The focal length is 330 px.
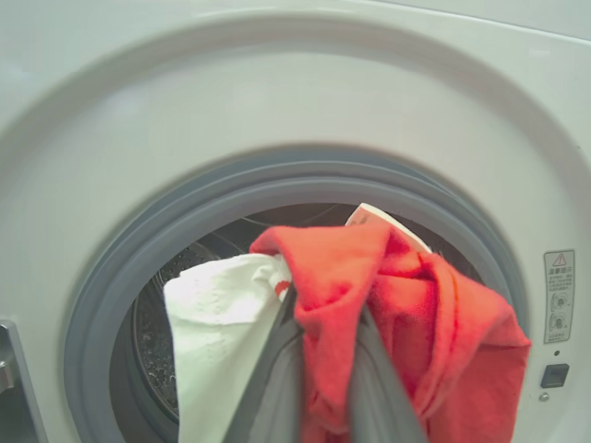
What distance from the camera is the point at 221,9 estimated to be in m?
0.145

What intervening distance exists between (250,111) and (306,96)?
1.17 inches

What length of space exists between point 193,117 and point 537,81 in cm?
18.3

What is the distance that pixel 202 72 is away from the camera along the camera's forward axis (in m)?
0.157

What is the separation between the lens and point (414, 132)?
0.177 metres

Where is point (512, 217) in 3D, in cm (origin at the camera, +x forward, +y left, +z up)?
(19.8, -14.0, 0.2)

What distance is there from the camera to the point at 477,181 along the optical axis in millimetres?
189

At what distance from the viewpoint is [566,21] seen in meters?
0.157

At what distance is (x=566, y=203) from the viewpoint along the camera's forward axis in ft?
0.651

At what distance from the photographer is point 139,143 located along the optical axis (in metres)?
0.163

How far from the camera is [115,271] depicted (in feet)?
0.579

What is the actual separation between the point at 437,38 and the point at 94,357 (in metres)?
0.248

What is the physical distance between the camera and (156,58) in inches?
5.95

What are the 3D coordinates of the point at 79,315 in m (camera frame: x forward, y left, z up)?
(0.178, 0.115, -0.050)

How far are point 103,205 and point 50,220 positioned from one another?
0.087ft

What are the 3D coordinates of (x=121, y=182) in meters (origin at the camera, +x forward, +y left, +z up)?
(0.167, 0.087, 0.019)

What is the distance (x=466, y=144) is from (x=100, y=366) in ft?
0.803

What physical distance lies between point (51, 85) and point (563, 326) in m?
0.348
